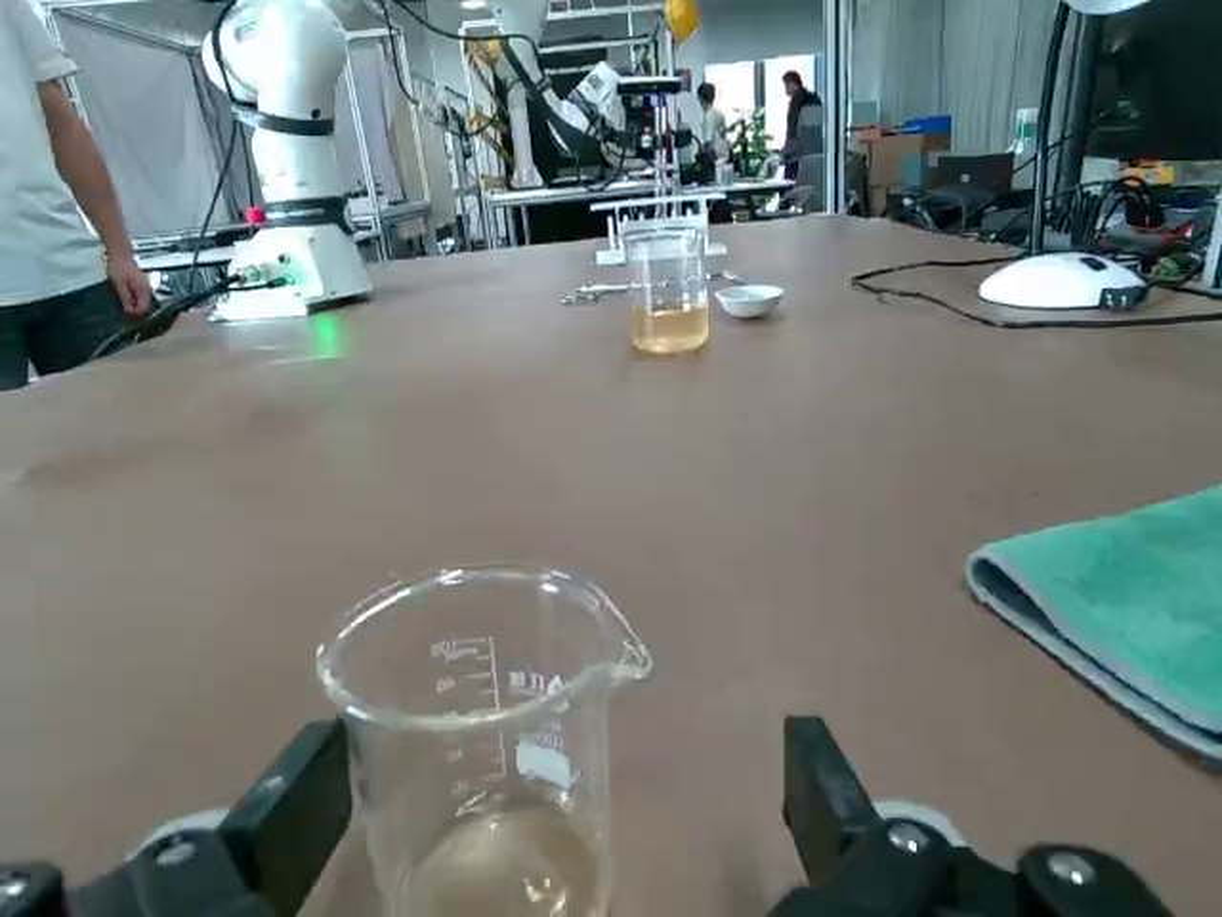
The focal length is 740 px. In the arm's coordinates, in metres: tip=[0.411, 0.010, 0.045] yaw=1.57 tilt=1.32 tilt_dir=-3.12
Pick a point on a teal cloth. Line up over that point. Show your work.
Teal cloth: at (1117, 593)
Going straight down, the gripper lands at: (574, 732)
Error right in the picture ≈ 0.173 m
Error up in the picture ≈ 0.085 m
Picture right, in the arm's axes = (cos(yaw), sin(yaw)) = (cos(1.57), sin(1.57)) = (0.001, 1.000)
Picture up, in the arm's axes = (-sin(yaw), cos(yaw)) = (-1.000, 0.001)
Move = error right × picture right + error up × picture up = 0.173 × (0.001, 1.000) + 0.085 × (-1.000, 0.001) = (-0.085, 0.173) m
Goal = tip + move = (0.411, 0.010) + (-0.085, 0.173) = (0.326, 0.183) m
Length of the move = √((-0.085)² + 0.173²) = 0.193 m
Already lined up (within 0.02 m)? 0.193 ≥ 0.02, so no
